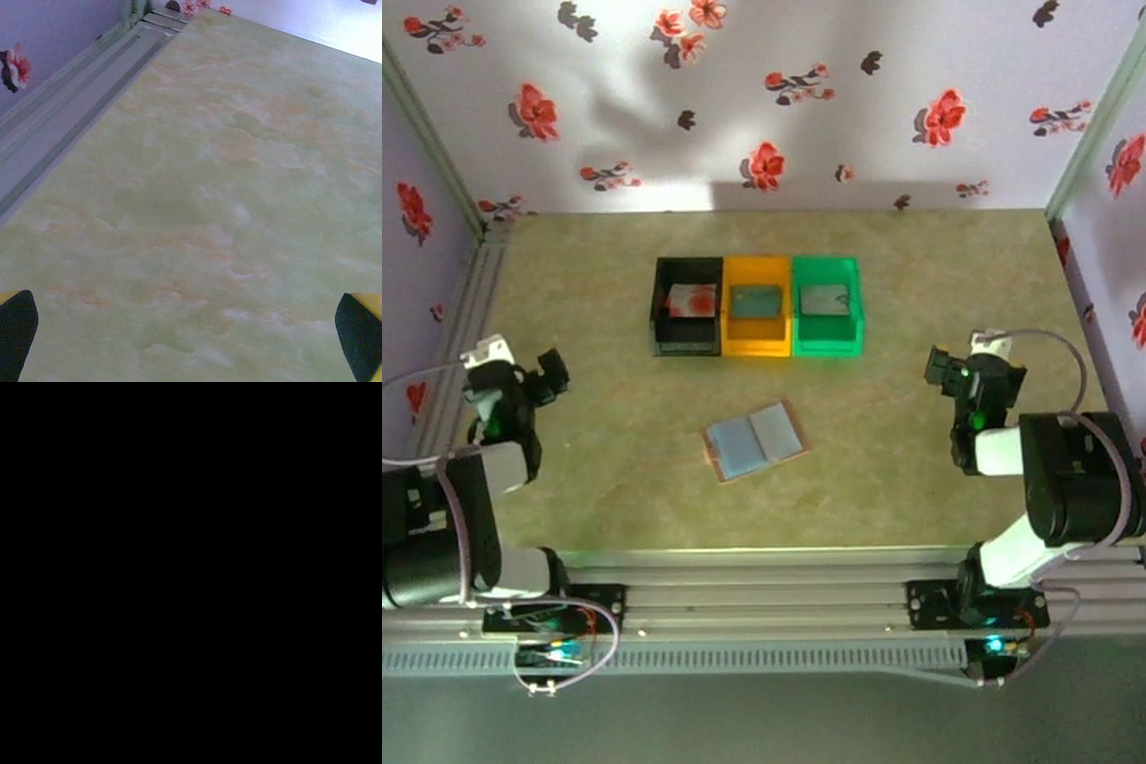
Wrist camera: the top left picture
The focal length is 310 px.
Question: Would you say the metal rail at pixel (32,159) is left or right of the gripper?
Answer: left

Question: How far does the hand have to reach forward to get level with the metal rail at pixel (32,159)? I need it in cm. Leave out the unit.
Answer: 14.9

